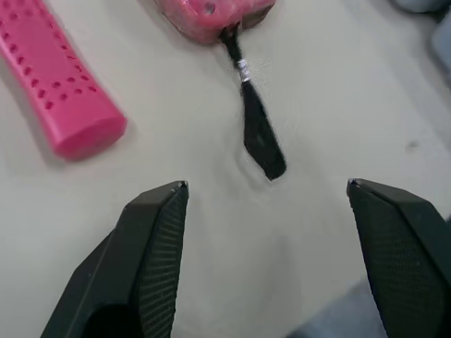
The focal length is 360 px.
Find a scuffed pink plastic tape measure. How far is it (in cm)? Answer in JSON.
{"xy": [80, 120], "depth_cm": 10.5}
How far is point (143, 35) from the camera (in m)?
0.14
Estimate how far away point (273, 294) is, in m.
0.12
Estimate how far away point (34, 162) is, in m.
0.11
